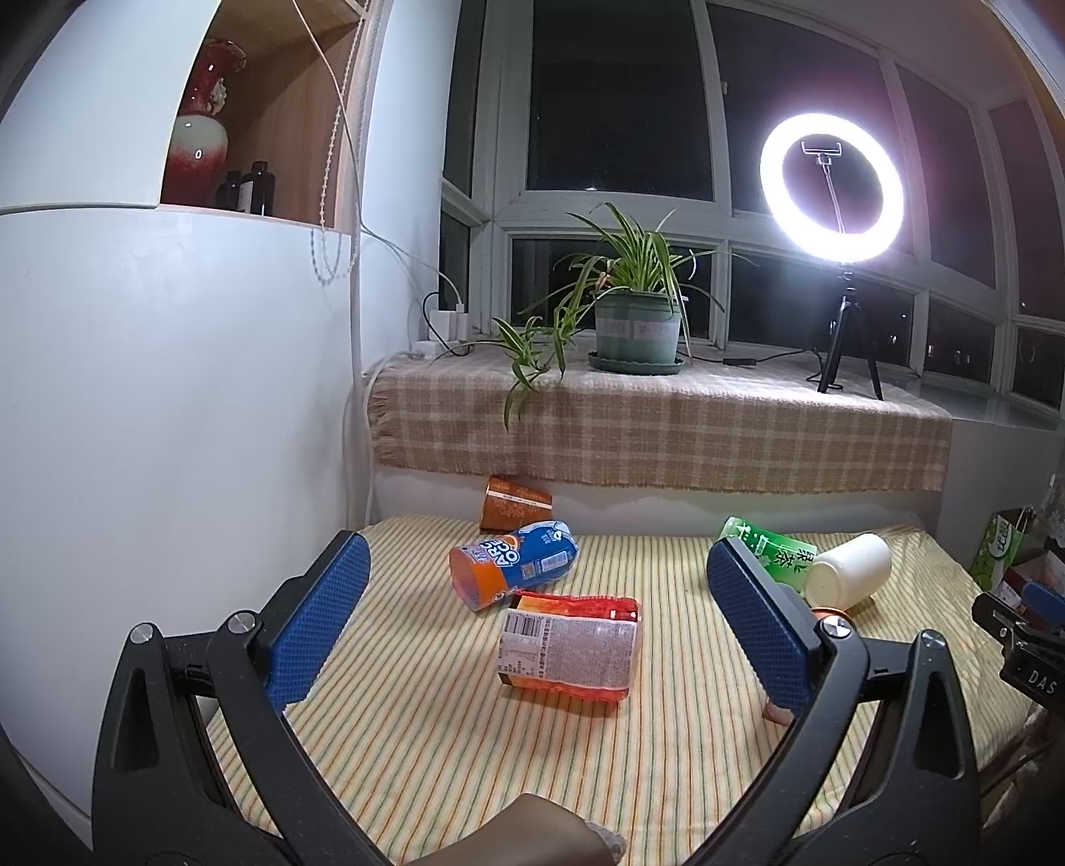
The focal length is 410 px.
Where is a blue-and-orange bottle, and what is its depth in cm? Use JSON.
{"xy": [513, 563], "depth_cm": 36.9}
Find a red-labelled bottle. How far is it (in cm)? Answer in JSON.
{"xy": [573, 650], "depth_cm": 24.3}
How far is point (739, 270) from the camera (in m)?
1.09
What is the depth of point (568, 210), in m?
1.10
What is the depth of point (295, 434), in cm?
41.4
